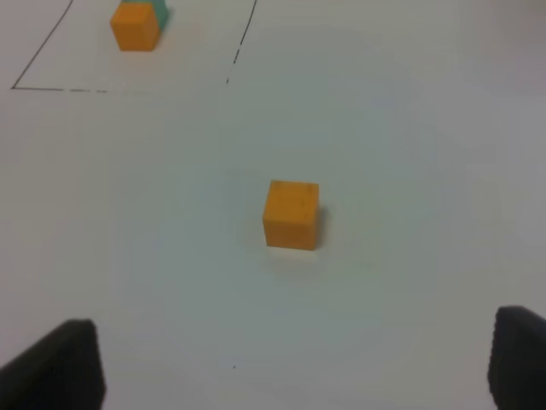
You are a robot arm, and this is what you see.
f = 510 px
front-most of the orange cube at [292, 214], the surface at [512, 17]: The orange cube at [292, 214].
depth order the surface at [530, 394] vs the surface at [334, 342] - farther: The surface at [334, 342].
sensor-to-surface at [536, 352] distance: 3.9 inches.
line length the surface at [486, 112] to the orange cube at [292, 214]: 9.4 inches.
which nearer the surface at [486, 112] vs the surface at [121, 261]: The surface at [121, 261].
